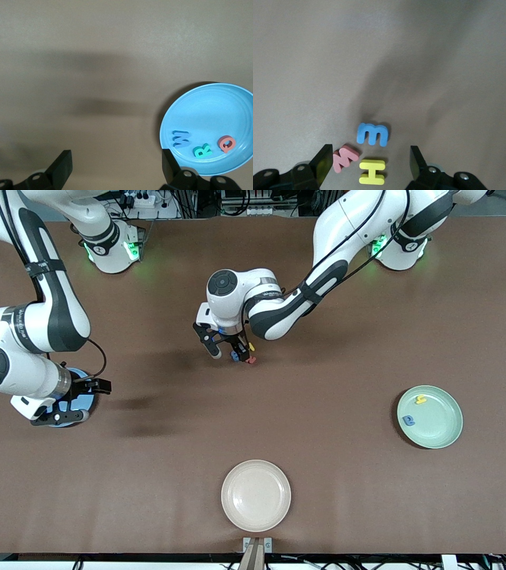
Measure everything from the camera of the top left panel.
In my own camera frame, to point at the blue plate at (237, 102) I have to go up.
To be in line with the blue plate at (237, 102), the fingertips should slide 22.1 centimetres to the right.
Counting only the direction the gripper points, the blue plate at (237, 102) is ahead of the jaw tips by 12.6 centimetres.
